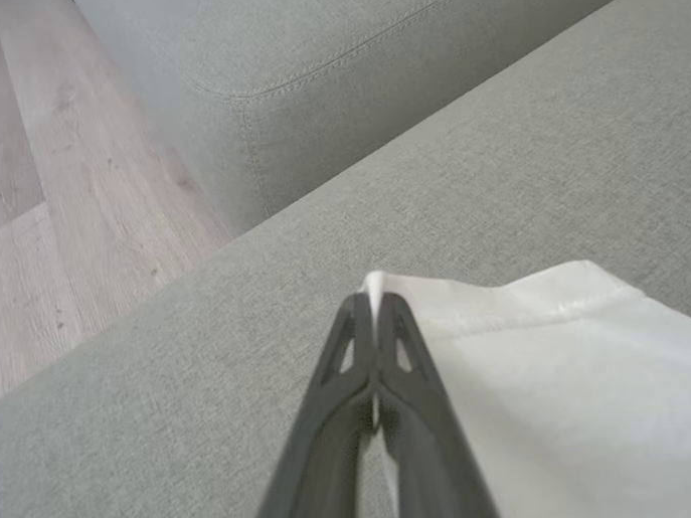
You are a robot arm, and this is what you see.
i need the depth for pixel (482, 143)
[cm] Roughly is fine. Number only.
26
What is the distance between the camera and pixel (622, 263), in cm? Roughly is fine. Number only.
19
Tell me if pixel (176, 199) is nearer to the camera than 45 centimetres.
No
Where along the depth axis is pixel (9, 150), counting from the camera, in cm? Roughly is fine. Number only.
115
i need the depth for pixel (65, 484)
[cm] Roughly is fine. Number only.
20
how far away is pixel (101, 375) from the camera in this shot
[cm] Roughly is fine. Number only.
24
